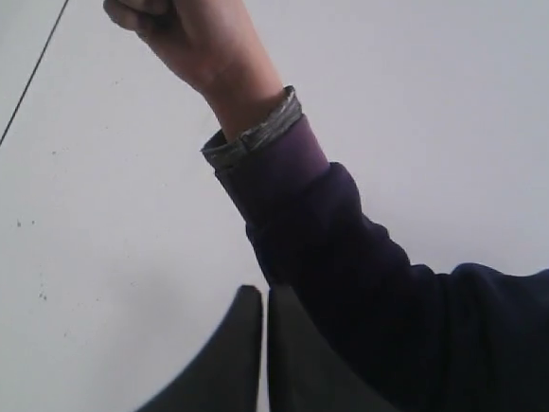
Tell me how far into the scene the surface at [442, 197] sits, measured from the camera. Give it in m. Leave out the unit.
0.713
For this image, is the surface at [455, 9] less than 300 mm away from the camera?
nope
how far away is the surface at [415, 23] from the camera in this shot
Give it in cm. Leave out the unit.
77.0
